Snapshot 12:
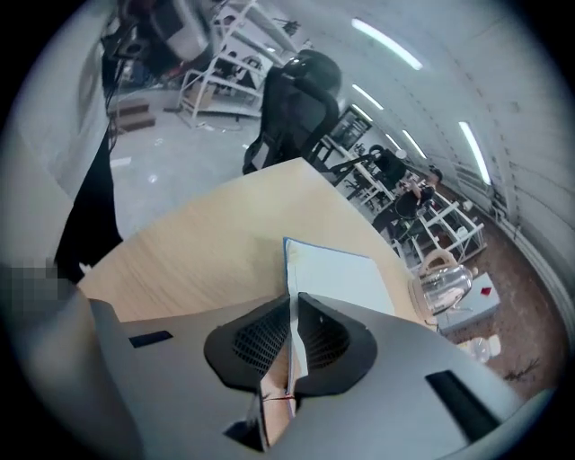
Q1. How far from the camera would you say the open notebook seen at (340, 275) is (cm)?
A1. ~16.9 centimeters

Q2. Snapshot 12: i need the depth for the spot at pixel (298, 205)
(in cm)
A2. ~25.0 centimeters

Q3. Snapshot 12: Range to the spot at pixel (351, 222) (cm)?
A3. ~34.9 centimeters

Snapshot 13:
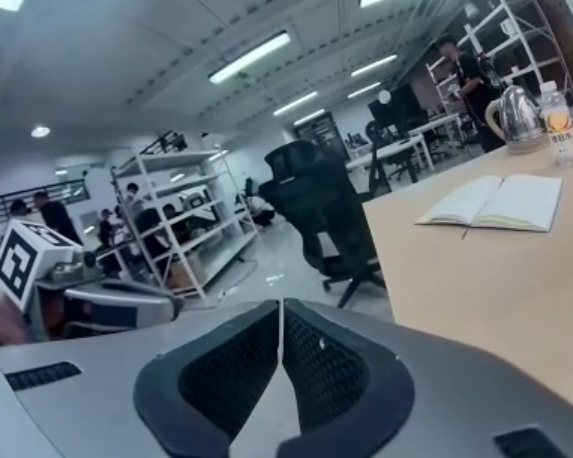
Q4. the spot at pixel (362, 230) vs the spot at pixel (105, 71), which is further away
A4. the spot at pixel (105, 71)

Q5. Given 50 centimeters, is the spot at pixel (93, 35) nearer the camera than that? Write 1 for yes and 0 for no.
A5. 0

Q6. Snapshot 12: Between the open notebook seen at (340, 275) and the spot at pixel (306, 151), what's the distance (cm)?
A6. ~58.6 centimeters

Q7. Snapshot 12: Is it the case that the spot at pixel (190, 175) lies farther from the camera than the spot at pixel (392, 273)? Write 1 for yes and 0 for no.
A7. 1

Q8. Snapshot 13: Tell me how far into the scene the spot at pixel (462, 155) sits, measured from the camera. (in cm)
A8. ~325.0 centimeters

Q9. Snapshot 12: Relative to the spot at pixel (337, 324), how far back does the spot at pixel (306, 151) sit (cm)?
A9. ~51.1 centimeters

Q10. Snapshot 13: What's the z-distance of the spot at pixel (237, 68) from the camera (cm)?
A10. ~245.4 centimeters

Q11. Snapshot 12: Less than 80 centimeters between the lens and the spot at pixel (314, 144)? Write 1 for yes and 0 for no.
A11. 1

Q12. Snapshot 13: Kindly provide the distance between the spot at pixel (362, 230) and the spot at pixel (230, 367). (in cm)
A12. ~117.4 centimeters

